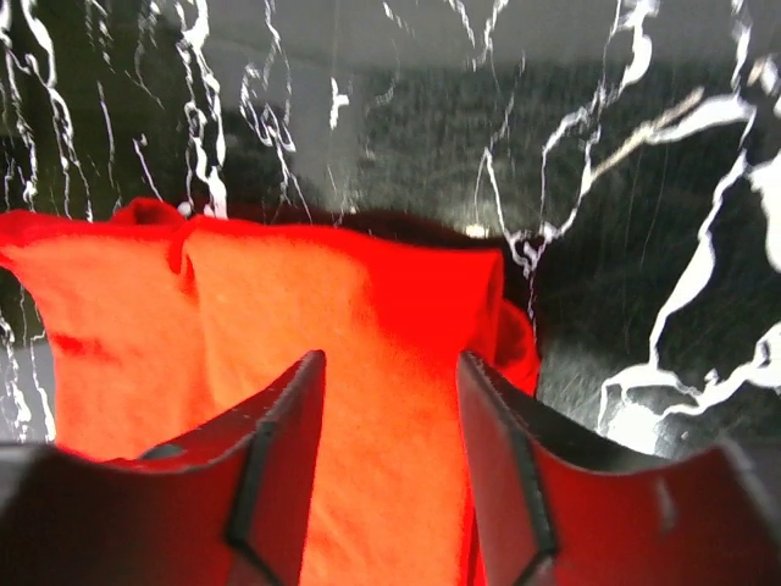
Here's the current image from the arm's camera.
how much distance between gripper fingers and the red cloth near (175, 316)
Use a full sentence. The separation between the fingertips and the red cloth measures 11 centimeters.
